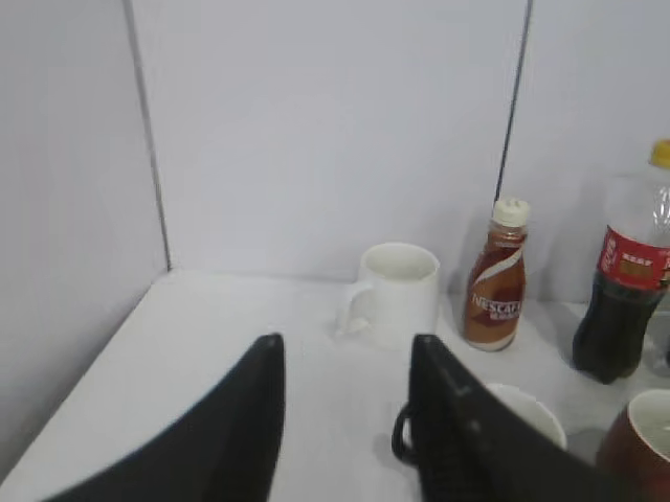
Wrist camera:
The end effector reaches the cup @ x=633, y=452 with its fingertips after moving twenty centimetres right, nineteen centimetres down and eighteen centimetres forward.
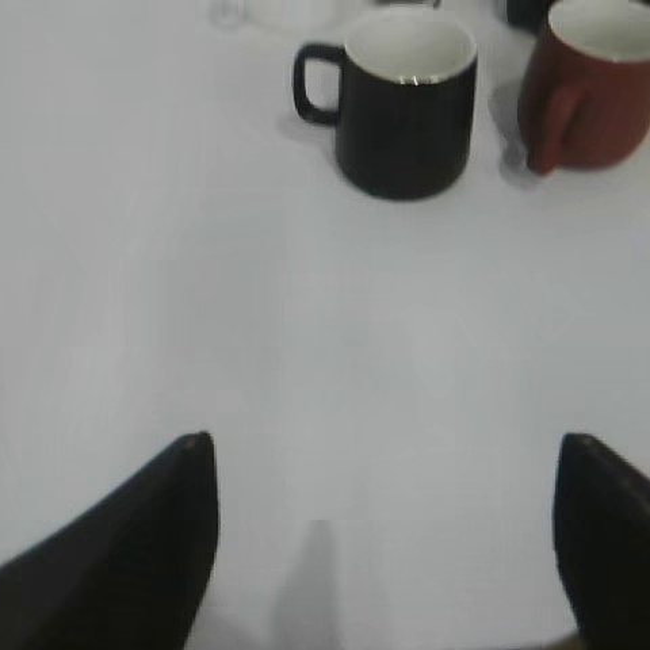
The end effector reaches the cup @ x=402, y=118 with its fingertips after moving two centimetres right, four centimetres up and thirty-one centimetres forward.
